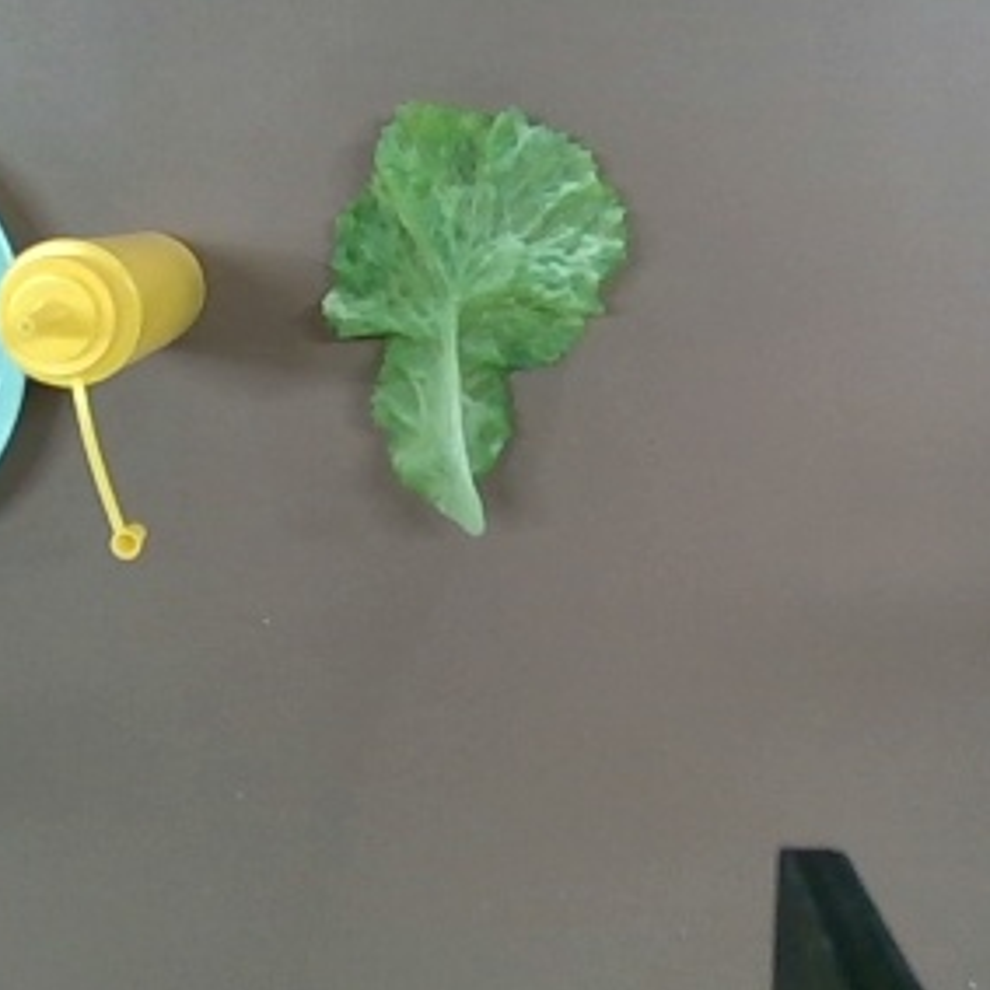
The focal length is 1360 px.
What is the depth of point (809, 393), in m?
0.581
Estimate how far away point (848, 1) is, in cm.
55.5
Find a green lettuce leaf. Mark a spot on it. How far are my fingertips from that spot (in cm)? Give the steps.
Where the fingertips would meet: at (392, 880), depth ≈ 16.4 cm
Green lettuce leaf: at (484, 239), depth ≈ 55.2 cm
Ahead = object depth − fingertip depth = 55.2 − 16.4 = 38.8 cm
Right of the fingertips ≈ 1.2 cm
Down from the fingertips ≈ -12.0 cm
Total distance = √(ahead² + right² + down²) = √(38.8² + 1.2² + (-12.0)²) = 40.6 cm
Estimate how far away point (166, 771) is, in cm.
60.8
